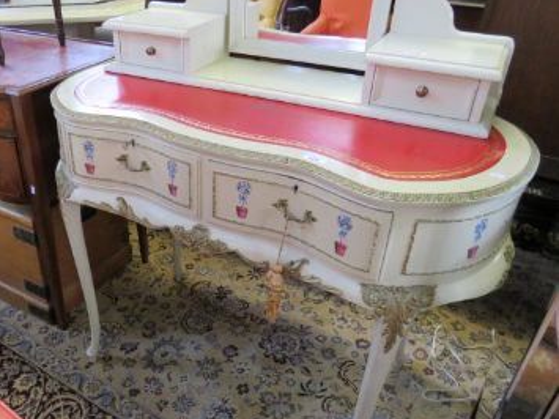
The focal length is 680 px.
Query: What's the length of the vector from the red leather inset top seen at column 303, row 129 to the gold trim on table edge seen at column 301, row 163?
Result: 15cm
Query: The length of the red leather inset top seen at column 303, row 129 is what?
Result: 97cm
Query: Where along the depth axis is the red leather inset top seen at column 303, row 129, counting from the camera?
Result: 158cm
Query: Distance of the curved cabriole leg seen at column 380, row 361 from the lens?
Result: 158cm
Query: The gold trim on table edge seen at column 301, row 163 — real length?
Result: 98cm
